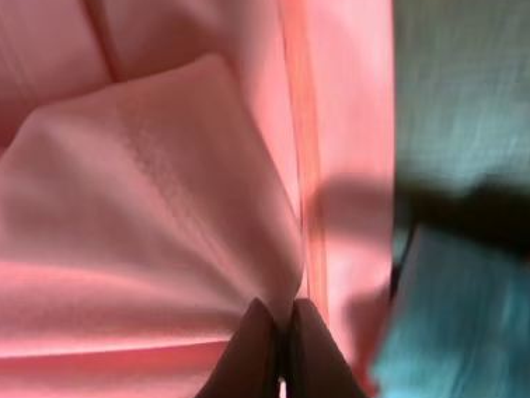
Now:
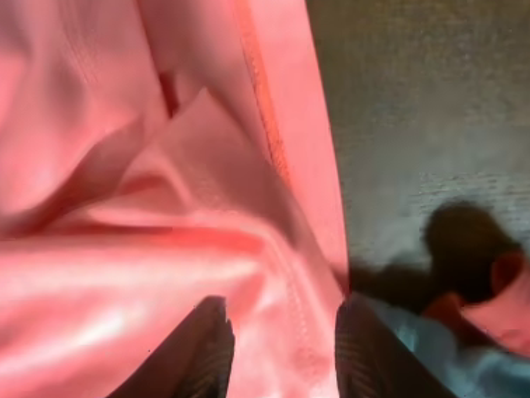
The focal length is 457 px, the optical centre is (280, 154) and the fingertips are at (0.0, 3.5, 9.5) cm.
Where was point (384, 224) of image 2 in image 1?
[484, 118]
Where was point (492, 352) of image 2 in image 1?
out of view
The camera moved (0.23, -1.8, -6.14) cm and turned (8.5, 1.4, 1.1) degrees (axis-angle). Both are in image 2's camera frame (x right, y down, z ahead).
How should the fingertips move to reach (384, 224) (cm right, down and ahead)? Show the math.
Match in image 1: (484, 118)
Lens distortion: small
With the camera's turn undone = (484, 118) rotated by (-8.5, -1.4, -1.1) degrees = (470, 182)
Shift in x = 470 - 384 = 86 px
Pixels from centre = 470 - 280 = 190 px
Depth = (focal length * move right - pixels from centre * move ahead) / shift = (457 * 0.23 - 190 * (-6.14)) / 86 = (105.11 - (-1166.6)) / 86 = 1271.71 / 86 = 14.8 cm
Right of the camera = (x - centre x) * depth / focal length = (384 - 280) * 14.8 / 457 = 3.4 cm
Down from the camera = (y - centre y) * depth / focal length = (224 - 154) * 14.8 / 457 = 2.3 cm
From the fingertips = (right, down, depth) - fingertips = (3.4, 2.3, 14.8) - (0.0, 3.5, 9.5) = (3.4, -1.2, 5.3) cm
Between the fingers? no
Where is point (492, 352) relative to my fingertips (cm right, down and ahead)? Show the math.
Match in image 1: out of view, so can't triangulate
Depth ~ 13.3 cm
Right of the camera = (x - centre x) * depth / focal length = (492 - 280) * 13.3 / 457 = 6.2 cm
Down from the camera = (y - centre y) * depth / focal length = (352 - 154) * 13.3 / 457 = 5.8 cm
From the fingertips = (right, down, depth) - fingertips = (6.2, 5.8, 13.3) - (0.0, 3.5, 9.5) = (6.2, 2.3, 3.8) cm
Between the fingers? no
